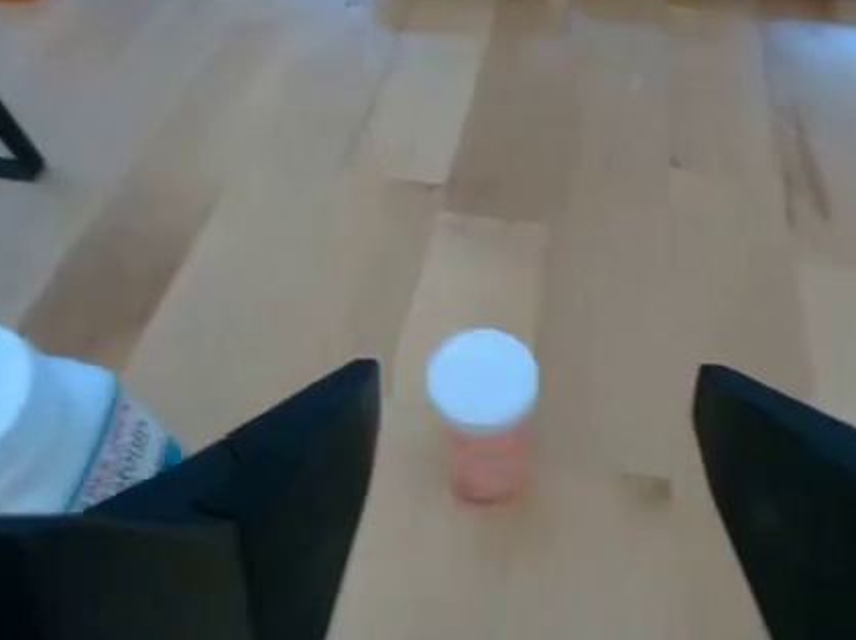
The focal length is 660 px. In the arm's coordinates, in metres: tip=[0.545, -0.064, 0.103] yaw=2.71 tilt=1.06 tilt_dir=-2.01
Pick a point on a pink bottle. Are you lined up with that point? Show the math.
Pink bottle: pixel (482, 413)
Where the gripper would land, going straight down: (512, 581)
Offset right in the picture ≈ -0.010 m
Offset up in the picture ≈ 0.021 m
Picture right, in the arm's axes = (cos(yaw), sin(yaw)) = (cos(2.71), sin(2.71)) = (-0.908, 0.418)
Picture up, in the arm's axes = (-sin(yaw), cos(yaw)) = (-0.418, -0.908)
Move = offset right × picture right + offset up × picture up = -0.010 × (-0.908, 0.418) + 0.021 × (-0.418, -0.908) = (0.000, -0.023) m
Goal = tip + move = (0.545, -0.064) + (0.000, -0.023) = (0.545, -0.087) m
Distance to move = √(0.000² + (-0.023)²) = 0.023 m
Lined up (within 0.02 m)? 0.023 ≥ 0.02, so no
